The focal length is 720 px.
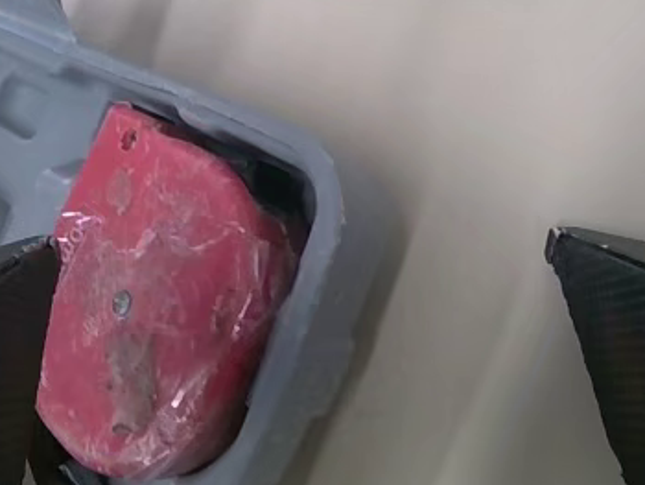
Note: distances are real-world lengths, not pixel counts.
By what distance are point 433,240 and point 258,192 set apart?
28 mm

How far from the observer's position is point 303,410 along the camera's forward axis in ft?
0.366

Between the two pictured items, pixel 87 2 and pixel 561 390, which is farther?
pixel 87 2

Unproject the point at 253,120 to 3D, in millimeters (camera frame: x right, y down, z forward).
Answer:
(-11, -19, 111)

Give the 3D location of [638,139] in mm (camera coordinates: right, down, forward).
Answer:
(42, -14, 102)

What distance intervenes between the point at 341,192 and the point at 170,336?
3.6 centimetres

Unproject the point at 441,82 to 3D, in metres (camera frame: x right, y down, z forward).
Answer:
(0.019, -0.026, 0.117)

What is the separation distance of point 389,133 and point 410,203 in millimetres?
12

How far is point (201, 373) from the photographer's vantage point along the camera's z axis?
109mm

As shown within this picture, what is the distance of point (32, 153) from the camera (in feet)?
0.533

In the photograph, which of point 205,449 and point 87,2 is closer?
point 205,449

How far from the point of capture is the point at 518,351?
0.107m

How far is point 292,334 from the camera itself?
0.105m

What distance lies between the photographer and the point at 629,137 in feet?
0.337

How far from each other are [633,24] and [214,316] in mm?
72

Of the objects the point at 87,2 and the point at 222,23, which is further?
the point at 87,2

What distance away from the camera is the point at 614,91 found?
10.4 centimetres

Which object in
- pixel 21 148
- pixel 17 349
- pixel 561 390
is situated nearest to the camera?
pixel 17 349

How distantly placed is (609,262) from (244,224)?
0.049 metres

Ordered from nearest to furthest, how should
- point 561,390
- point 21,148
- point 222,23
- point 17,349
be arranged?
point 17,349 < point 561,390 < point 222,23 < point 21,148

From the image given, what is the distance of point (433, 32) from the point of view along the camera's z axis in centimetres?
11.8

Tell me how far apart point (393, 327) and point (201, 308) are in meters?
0.030

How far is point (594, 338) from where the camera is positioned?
0.094 meters
